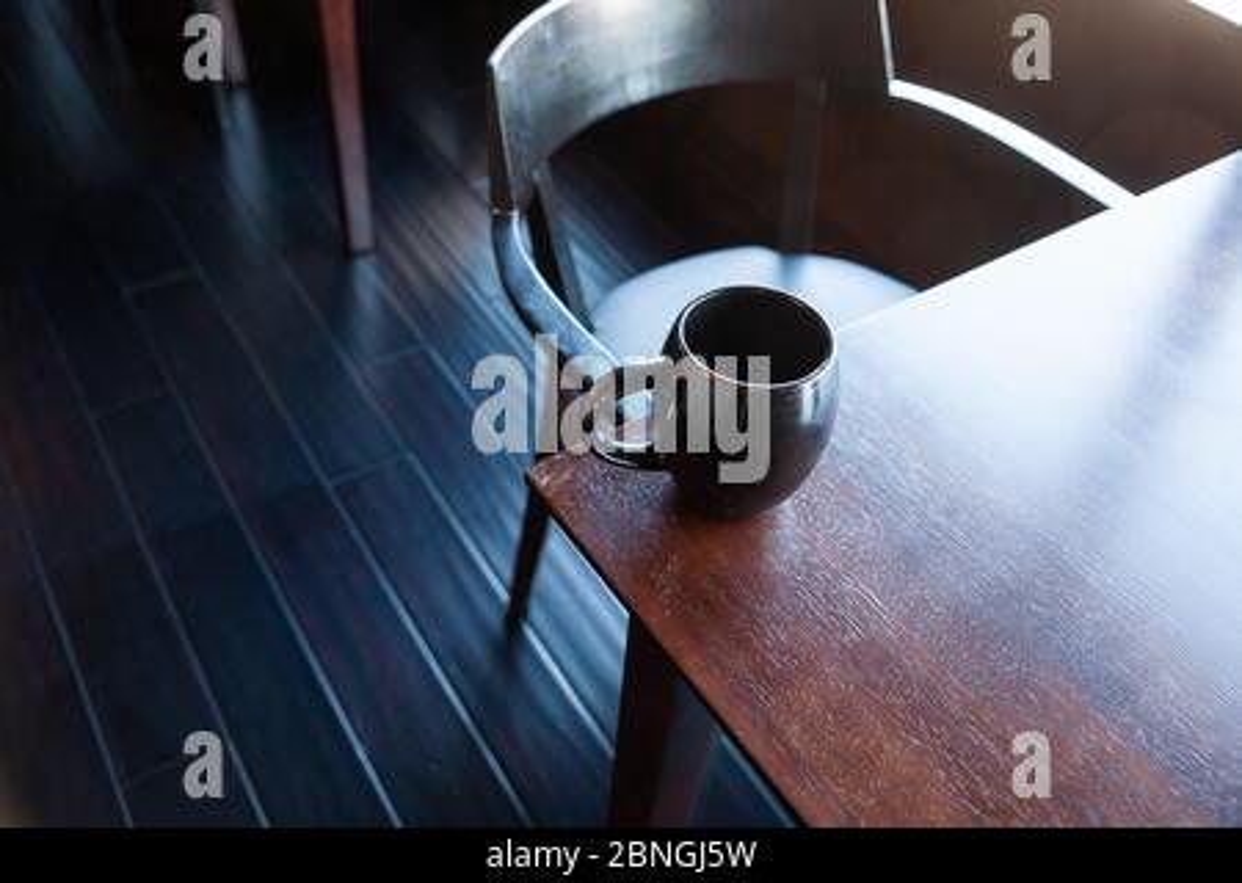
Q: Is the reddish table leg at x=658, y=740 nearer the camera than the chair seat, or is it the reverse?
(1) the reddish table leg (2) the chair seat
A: 1
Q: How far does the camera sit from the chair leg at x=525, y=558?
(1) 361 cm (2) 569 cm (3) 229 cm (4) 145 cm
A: 3
